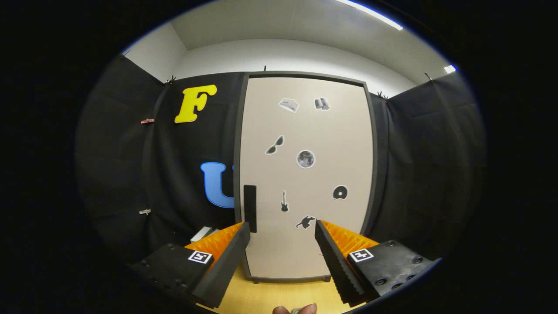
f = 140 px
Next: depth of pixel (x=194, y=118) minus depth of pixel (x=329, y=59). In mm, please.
-169 millimeters

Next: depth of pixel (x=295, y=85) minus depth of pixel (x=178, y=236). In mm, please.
-329 millimeters

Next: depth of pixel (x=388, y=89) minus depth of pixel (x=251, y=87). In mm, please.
644 millimeters

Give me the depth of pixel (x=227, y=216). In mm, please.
777 millimeters

